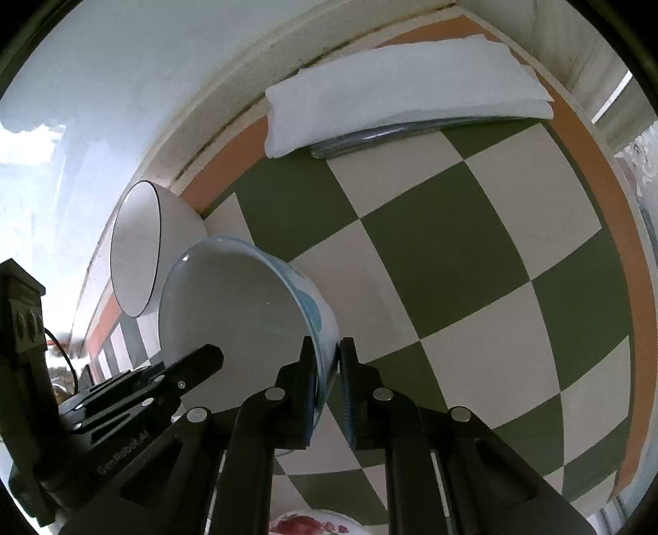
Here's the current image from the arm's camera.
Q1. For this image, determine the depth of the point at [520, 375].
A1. 10.7 cm

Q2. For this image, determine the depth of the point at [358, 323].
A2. 14.4 cm

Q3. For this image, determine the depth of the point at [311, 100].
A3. 13.6 cm

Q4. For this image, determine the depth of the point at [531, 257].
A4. 10.6 cm

